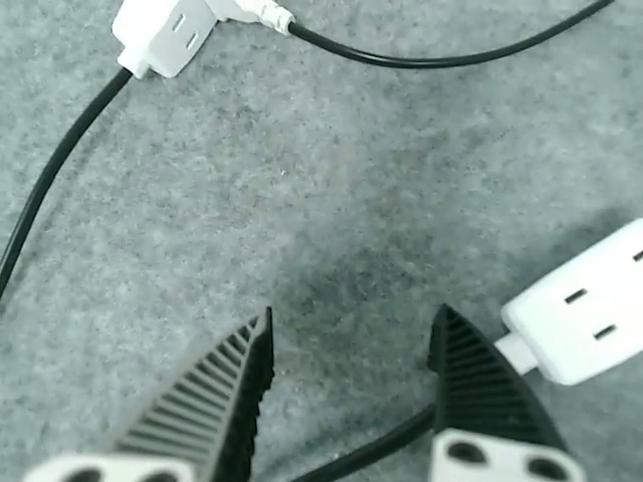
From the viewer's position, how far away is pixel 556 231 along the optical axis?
15.2 cm

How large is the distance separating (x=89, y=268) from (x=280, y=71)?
108 millimetres

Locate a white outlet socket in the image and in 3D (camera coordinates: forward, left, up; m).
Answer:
(583, 316), at (0.132, -0.077, -0.021)

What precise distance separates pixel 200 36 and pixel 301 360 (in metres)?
0.13

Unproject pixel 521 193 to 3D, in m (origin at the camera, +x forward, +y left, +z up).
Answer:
(0.156, -0.070, 0.017)

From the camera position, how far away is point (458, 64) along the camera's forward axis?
0.540ft

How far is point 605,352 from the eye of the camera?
0.13 m

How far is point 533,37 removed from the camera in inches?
6.36

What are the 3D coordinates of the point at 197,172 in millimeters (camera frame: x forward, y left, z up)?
(176, 47, 27)

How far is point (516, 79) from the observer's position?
0.16 m

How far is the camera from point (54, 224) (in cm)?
18.0

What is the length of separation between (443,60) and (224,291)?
0.380ft

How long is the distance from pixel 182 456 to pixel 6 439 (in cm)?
13.7

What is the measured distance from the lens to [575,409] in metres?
0.14

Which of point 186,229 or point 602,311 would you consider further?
point 186,229

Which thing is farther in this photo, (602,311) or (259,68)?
(259,68)

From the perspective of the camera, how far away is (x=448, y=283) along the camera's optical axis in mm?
155
